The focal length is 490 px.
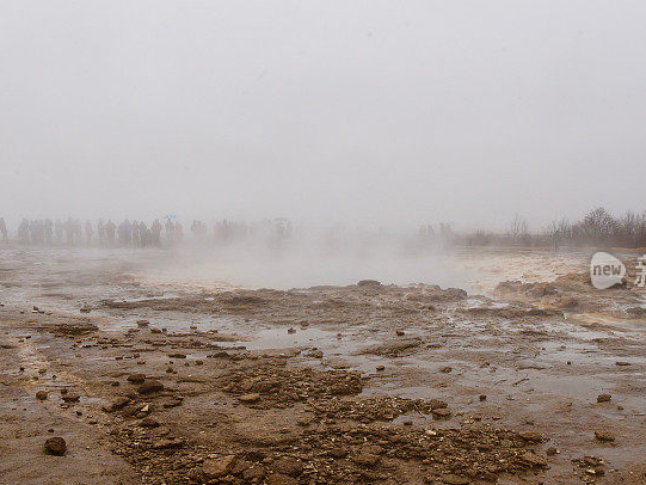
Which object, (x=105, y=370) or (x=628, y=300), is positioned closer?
(x=105, y=370)

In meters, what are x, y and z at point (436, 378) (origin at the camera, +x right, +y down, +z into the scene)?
(1.57, 1.88, 6.56)

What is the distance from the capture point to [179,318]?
11646 mm

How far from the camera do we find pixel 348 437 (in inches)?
176

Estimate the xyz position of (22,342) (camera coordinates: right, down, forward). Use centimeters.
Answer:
(-486, 166, 856)

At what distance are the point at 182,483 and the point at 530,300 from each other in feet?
41.4

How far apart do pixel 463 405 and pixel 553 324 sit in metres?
6.30

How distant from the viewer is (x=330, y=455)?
13.5ft

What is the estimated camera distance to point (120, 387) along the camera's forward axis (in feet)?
19.6

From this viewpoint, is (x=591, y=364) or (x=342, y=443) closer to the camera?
(x=342, y=443)

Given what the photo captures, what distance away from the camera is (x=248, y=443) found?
4.37 meters

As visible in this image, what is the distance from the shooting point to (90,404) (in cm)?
539

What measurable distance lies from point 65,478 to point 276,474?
1486mm

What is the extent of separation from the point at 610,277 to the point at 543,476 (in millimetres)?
14007

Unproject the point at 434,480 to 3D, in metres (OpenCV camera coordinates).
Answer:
(0.87, 1.86, 3.66)

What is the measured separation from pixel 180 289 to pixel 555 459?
14121 millimetres

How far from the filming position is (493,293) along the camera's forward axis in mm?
15822

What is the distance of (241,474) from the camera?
379cm

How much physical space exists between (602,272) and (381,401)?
13830 millimetres

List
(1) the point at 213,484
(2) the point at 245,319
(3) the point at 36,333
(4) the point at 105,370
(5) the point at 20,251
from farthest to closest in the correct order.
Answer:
(5) the point at 20,251
(2) the point at 245,319
(3) the point at 36,333
(4) the point at 105,370
(1) the point at 213,484

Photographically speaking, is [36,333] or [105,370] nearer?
[105,370]

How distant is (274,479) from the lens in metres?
3.62

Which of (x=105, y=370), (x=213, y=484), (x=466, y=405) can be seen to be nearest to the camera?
(x=213, y=484)
